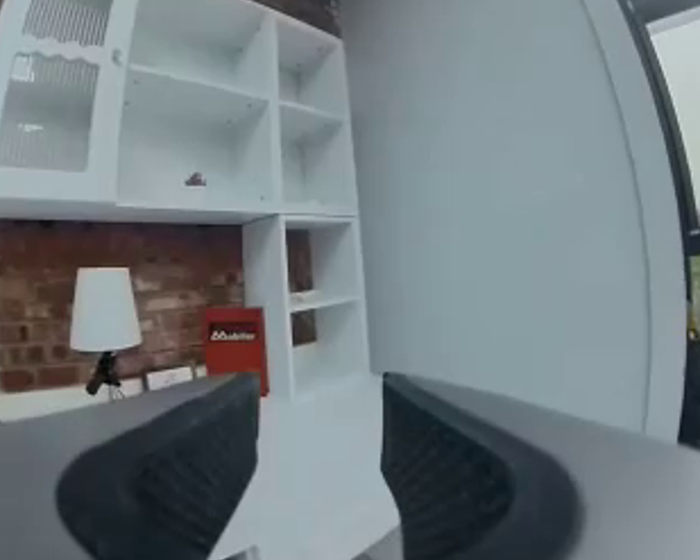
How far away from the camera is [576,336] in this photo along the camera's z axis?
3.025 ft

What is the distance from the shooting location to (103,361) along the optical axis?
67.3 cm

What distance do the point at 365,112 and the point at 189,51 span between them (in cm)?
77.2

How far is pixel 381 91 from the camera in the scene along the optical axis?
50.87 inches

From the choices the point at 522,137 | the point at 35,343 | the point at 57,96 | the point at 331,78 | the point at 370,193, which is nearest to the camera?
the point at 57,96

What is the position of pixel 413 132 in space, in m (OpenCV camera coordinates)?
(0.250, -0.550, 1.209)

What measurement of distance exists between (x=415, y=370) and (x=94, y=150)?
1239 mm

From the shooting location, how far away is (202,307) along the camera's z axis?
104.5 centimetres

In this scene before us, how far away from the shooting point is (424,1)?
1.084 m

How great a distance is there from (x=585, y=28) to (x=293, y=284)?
1287 mm

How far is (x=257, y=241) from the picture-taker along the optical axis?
97.6 centimetres

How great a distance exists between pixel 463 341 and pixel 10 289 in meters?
1.366

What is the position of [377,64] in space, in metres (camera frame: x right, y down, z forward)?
(0.133, -0.920, 1.288)

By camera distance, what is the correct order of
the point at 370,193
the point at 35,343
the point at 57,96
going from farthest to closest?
the point at 370,193
the point at 35,343
the point at 57,96

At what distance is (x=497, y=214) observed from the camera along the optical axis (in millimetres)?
1043

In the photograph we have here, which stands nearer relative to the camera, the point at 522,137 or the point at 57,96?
the point at 57,96

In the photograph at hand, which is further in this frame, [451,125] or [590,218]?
[451,125]

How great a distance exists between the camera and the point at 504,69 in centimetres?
94.1

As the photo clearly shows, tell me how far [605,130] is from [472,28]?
1.942 feet

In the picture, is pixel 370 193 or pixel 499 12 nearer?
pixel 499 12

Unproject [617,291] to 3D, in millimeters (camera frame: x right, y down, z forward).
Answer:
(733, 59, 835)

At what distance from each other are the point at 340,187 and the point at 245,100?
1.352 feet

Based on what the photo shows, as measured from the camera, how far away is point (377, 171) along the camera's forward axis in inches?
53.19
